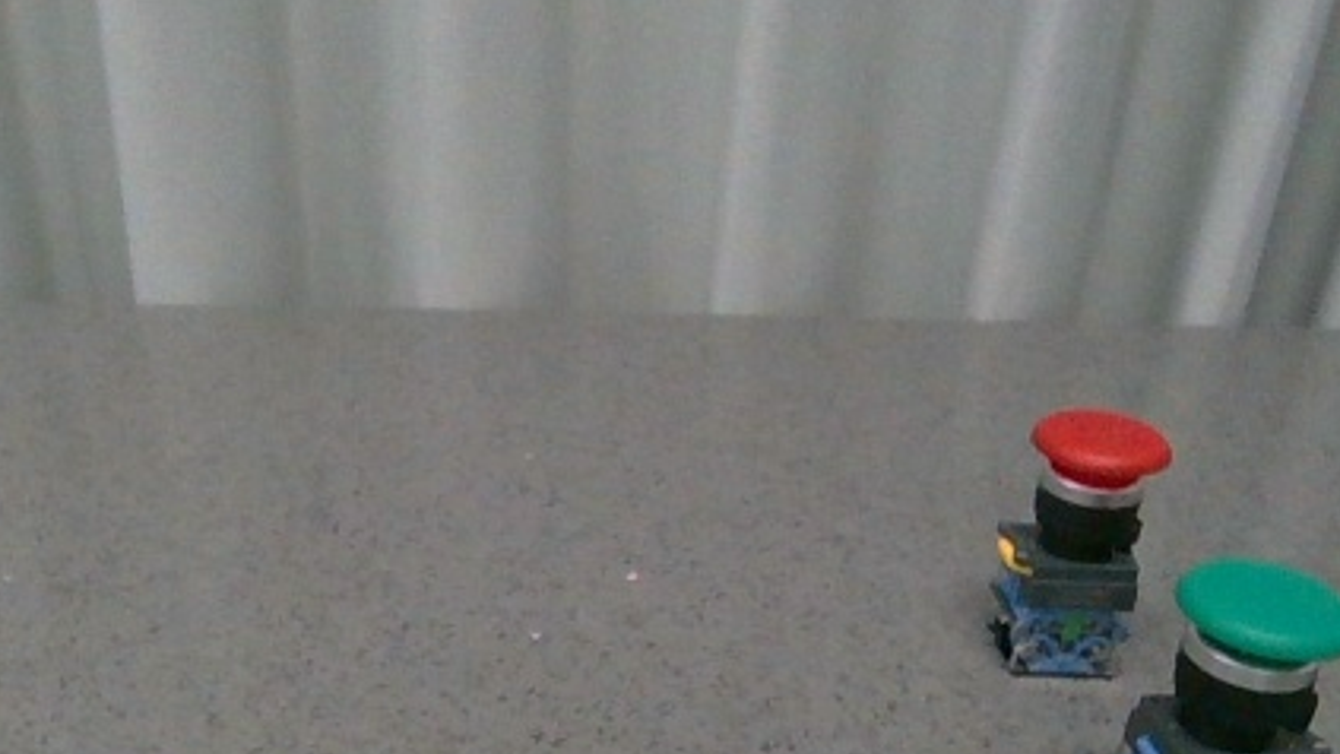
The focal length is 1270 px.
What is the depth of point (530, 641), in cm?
40.4
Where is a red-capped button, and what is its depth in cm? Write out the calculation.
Location: (1100, 448)
Endpoints: (1040, 449), (1170, 449)
Apparent size = 1170 - 1040 = 130 px
True size ≈ 3.6 cm
Depth = focal length · true size / apparent size = 1270 · 3.6 / 130 = 35.2 cm
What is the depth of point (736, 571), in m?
0.45
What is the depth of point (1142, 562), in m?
0.46
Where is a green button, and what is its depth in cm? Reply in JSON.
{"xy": [1262, 609], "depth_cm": 28.6}
